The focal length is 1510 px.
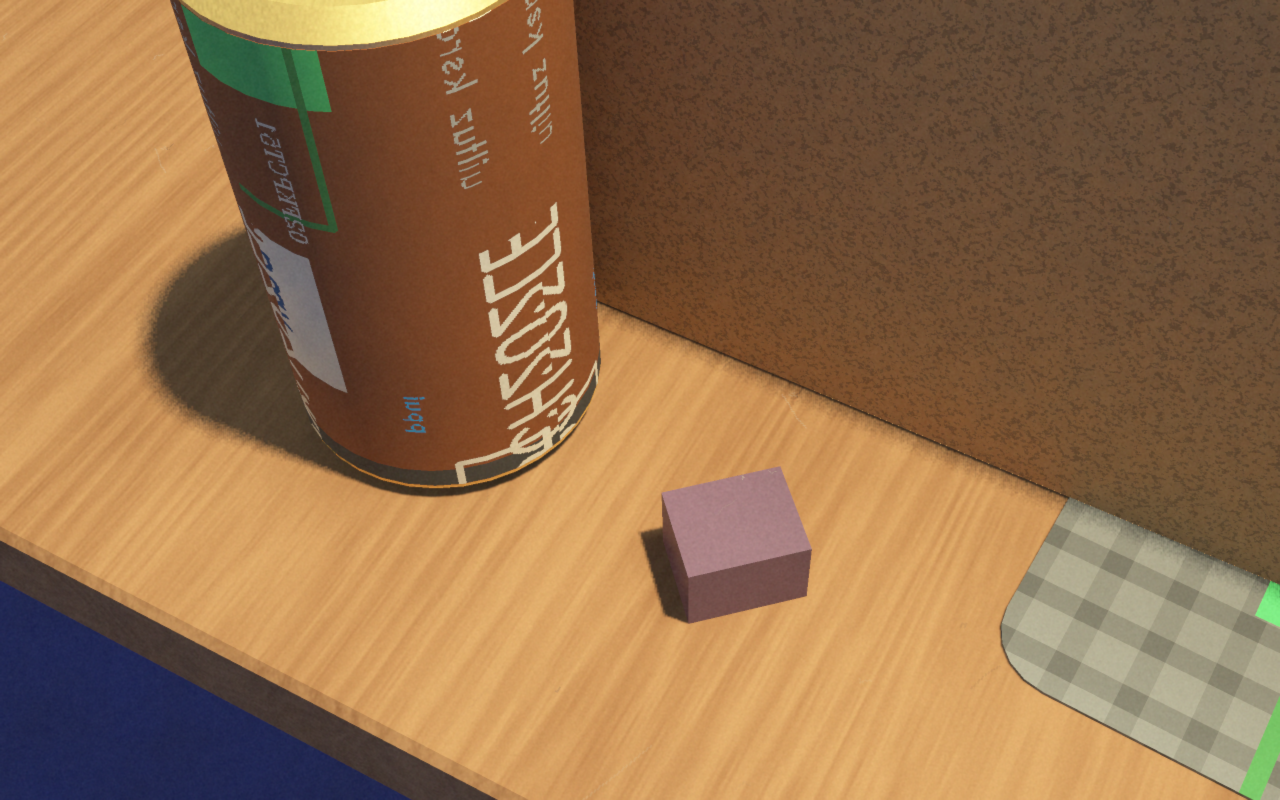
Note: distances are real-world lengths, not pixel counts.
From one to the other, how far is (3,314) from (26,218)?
0.104 feet

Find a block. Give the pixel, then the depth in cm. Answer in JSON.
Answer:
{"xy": [735, 544], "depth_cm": 28.6}

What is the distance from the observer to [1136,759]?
275 millimetres

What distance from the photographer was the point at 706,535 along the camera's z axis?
0.29 metres

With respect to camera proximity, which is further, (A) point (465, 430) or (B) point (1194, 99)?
(A) point (465, 430)

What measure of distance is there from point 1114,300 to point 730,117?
78 mm

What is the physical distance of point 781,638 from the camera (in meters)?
0.29

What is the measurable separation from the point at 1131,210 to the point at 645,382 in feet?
0.39

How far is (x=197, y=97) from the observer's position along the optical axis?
0.40 m

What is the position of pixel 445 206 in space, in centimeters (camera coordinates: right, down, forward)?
(-3.3, -3.2, 25.2)

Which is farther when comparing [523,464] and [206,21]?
[523,464]

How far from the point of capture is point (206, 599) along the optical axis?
11.89 inches

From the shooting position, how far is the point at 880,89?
25.9 cm

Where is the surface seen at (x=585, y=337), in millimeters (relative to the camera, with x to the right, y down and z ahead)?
(-11, -13, 308)

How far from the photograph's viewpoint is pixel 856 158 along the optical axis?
27.4 cm

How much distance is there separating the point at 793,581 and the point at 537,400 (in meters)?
0.06

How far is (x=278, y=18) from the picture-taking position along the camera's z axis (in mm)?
224
